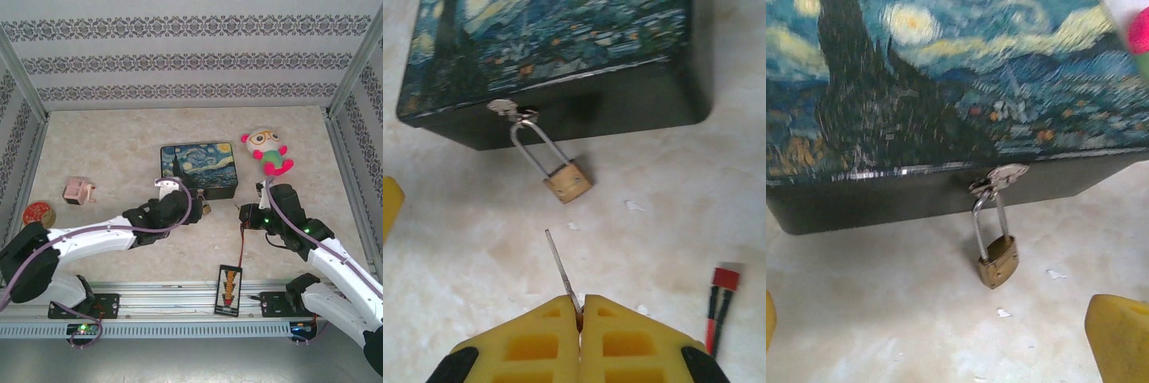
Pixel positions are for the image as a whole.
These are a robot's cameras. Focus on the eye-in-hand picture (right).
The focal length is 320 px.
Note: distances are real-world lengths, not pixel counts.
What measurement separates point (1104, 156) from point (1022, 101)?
5.6 centimetres

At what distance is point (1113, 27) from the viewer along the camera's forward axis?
0.773ft

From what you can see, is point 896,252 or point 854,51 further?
point 896,252

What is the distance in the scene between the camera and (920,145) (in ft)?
0.47

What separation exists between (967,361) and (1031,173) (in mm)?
123

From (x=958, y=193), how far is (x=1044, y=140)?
0.06m

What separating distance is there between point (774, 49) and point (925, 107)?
7.5 centimetres

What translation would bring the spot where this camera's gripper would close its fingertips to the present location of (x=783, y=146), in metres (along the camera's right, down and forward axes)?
(-0.063, -0.053, 0.028)

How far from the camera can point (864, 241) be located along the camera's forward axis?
0.20 metres

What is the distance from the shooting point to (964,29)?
184 mm

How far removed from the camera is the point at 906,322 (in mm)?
192

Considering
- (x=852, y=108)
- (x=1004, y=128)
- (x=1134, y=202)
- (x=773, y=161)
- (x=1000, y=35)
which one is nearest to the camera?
(x=773, y=161)

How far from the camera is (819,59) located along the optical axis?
0.14 meters

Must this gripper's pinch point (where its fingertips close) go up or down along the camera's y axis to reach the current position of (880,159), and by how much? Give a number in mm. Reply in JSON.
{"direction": "up", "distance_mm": 49}

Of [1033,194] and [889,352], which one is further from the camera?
[1033,194]

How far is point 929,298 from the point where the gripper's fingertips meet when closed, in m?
0.12

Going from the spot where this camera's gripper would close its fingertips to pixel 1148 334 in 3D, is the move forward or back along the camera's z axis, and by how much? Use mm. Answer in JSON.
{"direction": "back", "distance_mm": 20}

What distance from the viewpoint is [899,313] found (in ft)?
0.63

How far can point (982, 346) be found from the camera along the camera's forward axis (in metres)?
0.20

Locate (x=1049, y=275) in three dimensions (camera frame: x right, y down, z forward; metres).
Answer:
(0.068, 0.063, 0.239)

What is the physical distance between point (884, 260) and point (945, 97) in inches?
4.33

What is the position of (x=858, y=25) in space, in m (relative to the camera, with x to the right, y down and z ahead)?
(-0.052, -0.086, 0.159)

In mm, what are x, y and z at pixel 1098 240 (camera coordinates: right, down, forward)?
(115, 40, 267)

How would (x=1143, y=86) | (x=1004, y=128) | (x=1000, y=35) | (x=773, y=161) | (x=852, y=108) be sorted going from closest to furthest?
1. (x=773, y=161)
2. (x=852, y=108)
3. (x=1004, y=128)
4. (x=1000, y=35)
5. (x=1143, y=86)

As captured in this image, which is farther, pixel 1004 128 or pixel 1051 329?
pixel 1051 329

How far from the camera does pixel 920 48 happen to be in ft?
0.55

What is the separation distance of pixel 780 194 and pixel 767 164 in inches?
0.51
